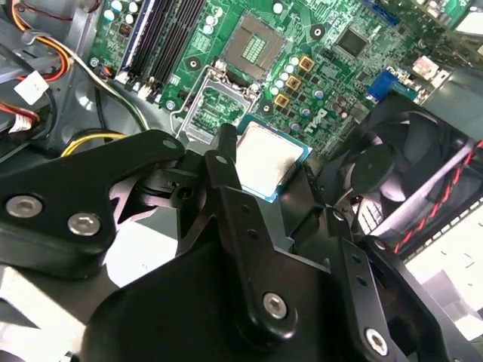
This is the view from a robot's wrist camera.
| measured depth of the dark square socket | 24.7 cm |
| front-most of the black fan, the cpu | The cpu |
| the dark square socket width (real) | 4.0 cm |
